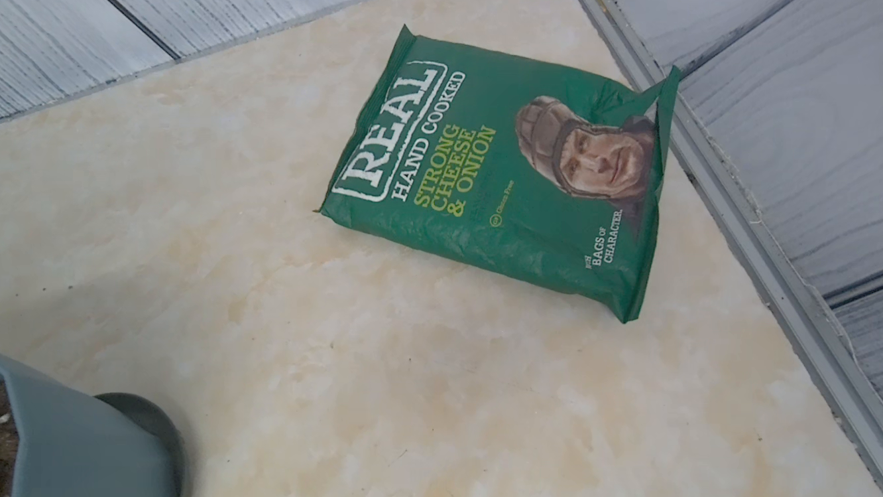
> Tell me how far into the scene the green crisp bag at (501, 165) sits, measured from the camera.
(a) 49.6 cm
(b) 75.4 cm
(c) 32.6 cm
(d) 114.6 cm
c
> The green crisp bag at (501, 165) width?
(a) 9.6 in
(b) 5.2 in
a
